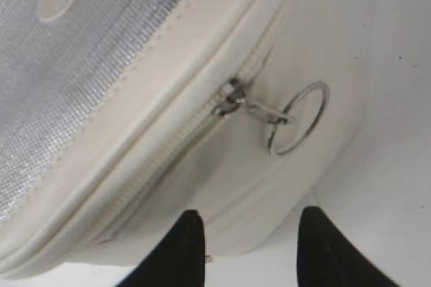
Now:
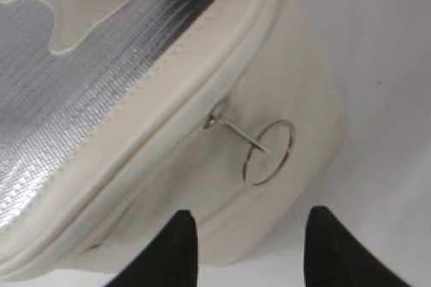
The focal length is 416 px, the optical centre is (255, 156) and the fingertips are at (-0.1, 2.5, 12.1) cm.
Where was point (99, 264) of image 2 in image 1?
[112, 258]
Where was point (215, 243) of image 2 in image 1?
[234, 233]
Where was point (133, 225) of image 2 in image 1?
[151, 218]
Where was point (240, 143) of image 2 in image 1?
[265, 120]
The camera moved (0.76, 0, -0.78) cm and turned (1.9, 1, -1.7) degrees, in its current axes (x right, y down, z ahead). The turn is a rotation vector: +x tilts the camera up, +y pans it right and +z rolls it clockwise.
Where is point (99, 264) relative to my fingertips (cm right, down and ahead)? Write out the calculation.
Match in image 1: (112, 258)
Lens distortion: too large to triangulate
Estimated depth ≈ 15.2 cm
Right of the camera = (x - centre x) * depth / focal length = (99 - 255) * 15.2 / 416 = -5.7 cm
Down from the camera = (y - centre y) * depth / focal length = (264 - 156) * 15.2 / 416 = 3.9 cm
From the fingertips = (right, down, depth) - fingertips = (-5.7, 3.9, 15.2) - (-0.1, 2.5, 12.1) = (-5.6, 1.4, 3.1) cm
Would the fingertips close on that exact spot? no
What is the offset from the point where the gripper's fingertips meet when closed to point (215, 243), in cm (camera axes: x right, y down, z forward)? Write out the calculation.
Match in image 1: (234, 233)
Lens distortion: small
With the camera's turn undone = (234, 233) rotated by (-1.9, -1, 1.7) degrees = (224, 247)
Parallax in x = 224 - 215 = 9 px, too small to triangulate
Estimated depth ≈ 20.9 cm
Right of the camera = (x - centre x) * depth / focal length = (215 - 255) * 20.9 / 416 = -2.0 cm
Down from the camera = (y - centre y) * depth / focal length = (243 - 156) * 20.9 / 416 = 4.4 cm
From the fingertips = (right, down, depth) - fingertips = (-2.0, 4.4, 20.9) - (-0.1, 2.5, 12.1) = (-1.9, 1.9, 8.8) cm
Would the fingertips close on that exact spot? no
